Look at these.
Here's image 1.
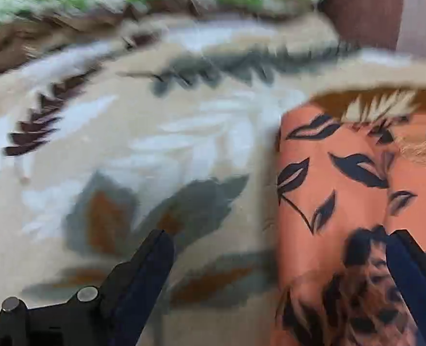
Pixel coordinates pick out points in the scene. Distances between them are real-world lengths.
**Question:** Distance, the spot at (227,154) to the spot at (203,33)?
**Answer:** 140 millimetres

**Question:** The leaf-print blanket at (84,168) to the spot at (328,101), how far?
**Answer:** 192 millimetres

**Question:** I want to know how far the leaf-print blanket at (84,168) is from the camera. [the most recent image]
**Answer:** 207 millimetres

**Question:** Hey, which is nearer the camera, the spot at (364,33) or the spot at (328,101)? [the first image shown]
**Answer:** the spot at (328,101)

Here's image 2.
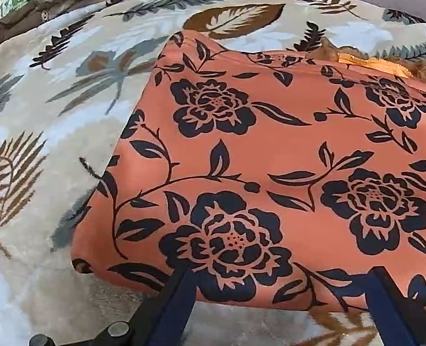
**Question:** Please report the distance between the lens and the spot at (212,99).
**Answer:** 242 millimetres

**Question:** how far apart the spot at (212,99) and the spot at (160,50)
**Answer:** 161 millimetres

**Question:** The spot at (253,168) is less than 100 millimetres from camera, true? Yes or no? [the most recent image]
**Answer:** no

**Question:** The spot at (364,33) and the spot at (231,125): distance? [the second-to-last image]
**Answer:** 221 millimetres

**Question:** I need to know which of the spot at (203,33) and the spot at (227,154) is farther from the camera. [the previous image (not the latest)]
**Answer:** the spot at (203,33)

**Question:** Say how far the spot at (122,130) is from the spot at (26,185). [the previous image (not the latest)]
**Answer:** 95 millimetres

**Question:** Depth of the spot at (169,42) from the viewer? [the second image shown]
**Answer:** 280 millimetres

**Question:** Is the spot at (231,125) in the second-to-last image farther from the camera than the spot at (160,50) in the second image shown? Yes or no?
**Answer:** no

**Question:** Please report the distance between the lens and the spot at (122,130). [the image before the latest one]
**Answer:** 223 millimetres

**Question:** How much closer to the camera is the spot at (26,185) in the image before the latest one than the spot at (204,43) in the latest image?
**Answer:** 68 millimetres

